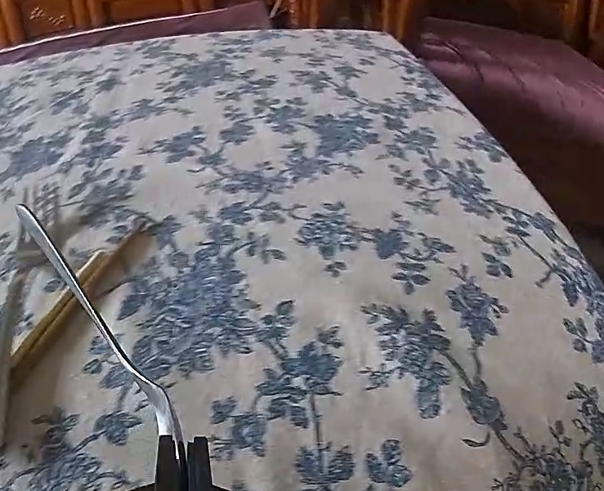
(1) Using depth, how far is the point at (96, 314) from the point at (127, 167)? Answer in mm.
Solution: Around 138 millimetres.
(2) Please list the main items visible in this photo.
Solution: Metal utensils, wooden sticks, tablecloth, purple seating, black gripper tips.
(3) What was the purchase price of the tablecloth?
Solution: The photo does not show its price.
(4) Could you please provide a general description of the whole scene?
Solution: A table covered with a pale cloth bearing a blue floral pattern fills most of the view. Black gripper tips at the bottom hold a shiny metal utensil, while a fork and slender wooden sticks lie on the left. Purple upholstered seating and carved wood are partly visible beyond the table.
